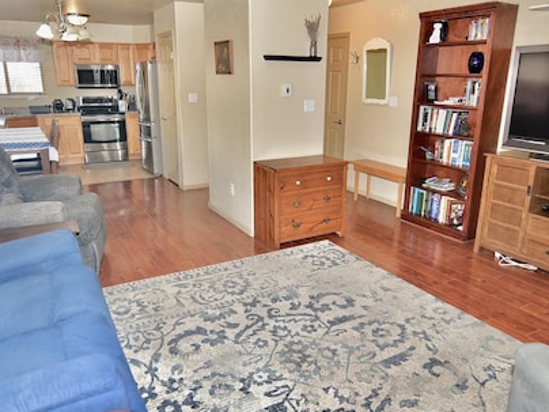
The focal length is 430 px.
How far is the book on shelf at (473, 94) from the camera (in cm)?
387.7
